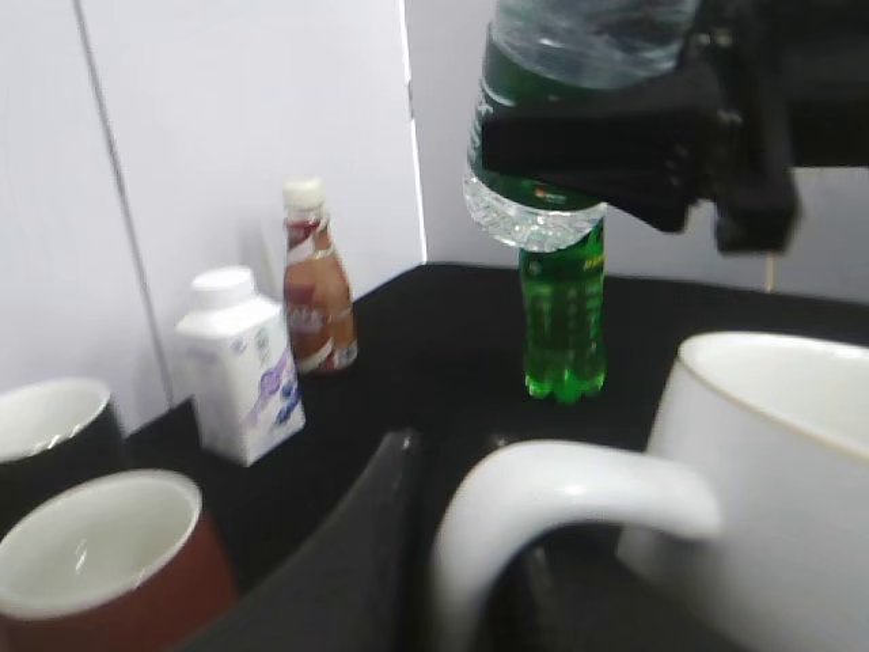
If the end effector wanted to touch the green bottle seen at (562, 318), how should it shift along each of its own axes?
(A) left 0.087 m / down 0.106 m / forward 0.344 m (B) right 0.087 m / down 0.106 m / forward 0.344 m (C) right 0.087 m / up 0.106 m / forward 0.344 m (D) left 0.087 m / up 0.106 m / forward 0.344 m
B
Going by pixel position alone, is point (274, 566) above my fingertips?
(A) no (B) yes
A
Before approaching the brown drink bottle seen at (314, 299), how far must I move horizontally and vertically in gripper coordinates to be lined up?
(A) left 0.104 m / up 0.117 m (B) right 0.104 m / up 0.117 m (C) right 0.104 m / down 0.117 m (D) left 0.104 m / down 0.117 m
D
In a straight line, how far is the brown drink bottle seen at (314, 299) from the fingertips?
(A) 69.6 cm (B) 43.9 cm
B
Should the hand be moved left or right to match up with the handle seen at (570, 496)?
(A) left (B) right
B
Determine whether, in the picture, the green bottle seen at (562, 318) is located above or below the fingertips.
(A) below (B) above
B
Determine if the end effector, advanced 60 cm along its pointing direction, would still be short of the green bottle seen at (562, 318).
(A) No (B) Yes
A
